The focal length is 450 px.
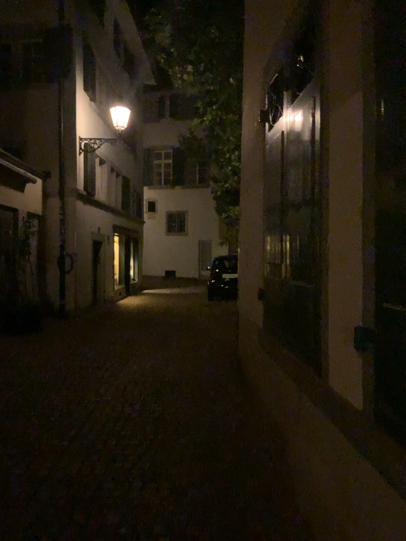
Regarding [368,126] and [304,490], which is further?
[304,490]

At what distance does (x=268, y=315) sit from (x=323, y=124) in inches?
65.2

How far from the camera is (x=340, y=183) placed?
2104 mm

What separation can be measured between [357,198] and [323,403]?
104cm

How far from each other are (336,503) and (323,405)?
0.43m

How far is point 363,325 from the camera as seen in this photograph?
1807mm

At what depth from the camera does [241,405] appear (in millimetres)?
4496

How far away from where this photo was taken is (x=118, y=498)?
285 centimetres

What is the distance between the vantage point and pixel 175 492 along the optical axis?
291 centimetres

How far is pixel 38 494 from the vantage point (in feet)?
9.52

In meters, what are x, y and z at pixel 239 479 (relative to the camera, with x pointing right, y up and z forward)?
(0.25, -1.45, 3.05)

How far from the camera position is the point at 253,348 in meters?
4.47

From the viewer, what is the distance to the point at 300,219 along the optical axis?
272 centimetres

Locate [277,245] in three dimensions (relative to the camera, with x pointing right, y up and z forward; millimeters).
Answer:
(548, 142, 3316)

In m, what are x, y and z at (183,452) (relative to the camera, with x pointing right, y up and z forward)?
(-0.14, -1.45, 3.49)

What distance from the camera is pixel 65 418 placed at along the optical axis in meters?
4.19

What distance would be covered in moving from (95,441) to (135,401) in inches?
39.3

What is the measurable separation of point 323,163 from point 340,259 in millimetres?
528

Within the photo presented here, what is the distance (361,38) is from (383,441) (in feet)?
5.11

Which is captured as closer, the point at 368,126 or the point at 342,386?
the point at 368,126

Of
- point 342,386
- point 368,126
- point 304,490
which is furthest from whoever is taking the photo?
point 304,490

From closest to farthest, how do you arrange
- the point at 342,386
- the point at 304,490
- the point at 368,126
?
the point at 368,126 → the point at 342,386 → the point at 304,490
